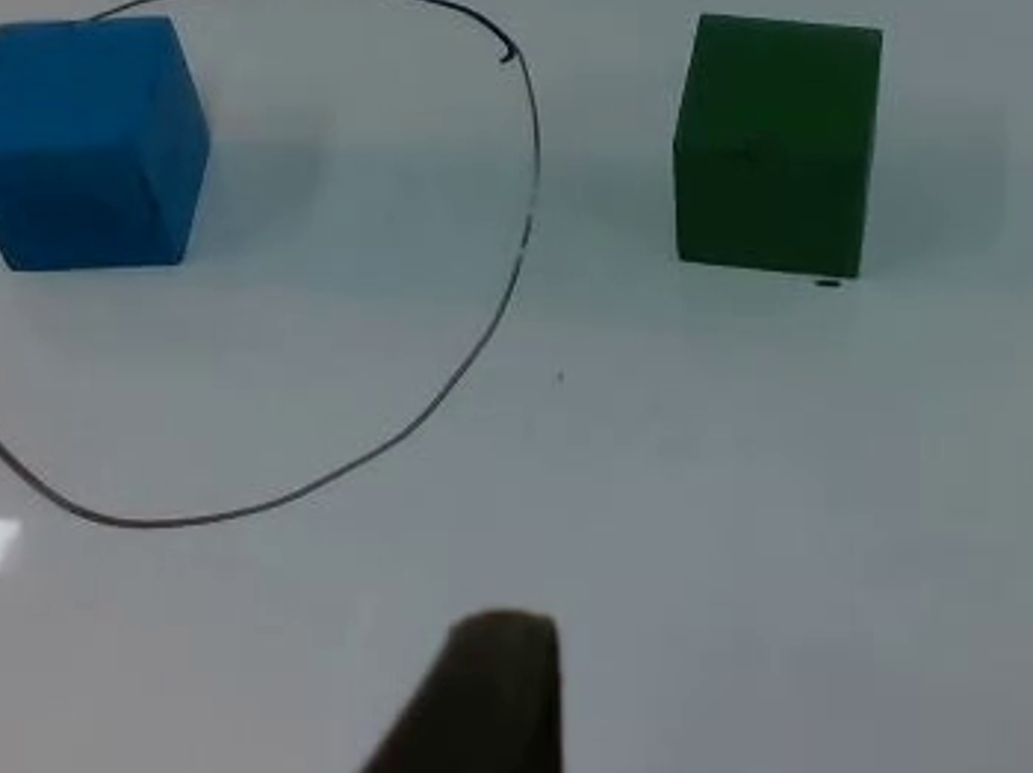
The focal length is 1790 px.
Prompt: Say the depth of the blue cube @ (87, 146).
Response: Roughly 18.4 in.

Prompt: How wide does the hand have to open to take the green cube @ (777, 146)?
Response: Roughly 2.0 in.

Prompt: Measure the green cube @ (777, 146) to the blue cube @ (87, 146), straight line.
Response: Roughly 7.0 in.

